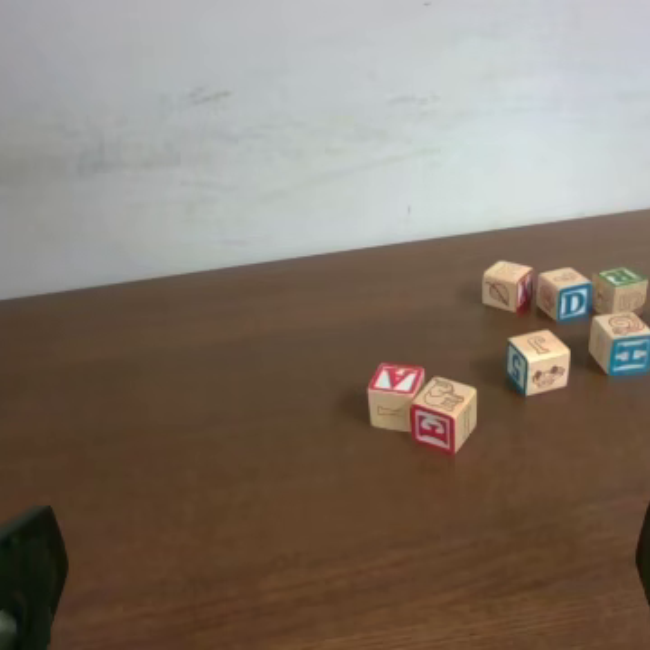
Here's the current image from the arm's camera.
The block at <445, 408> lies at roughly 33.9 centimeters from the camera.
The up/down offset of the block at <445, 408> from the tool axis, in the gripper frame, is 12.0 centimeters down.
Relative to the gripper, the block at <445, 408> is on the right.
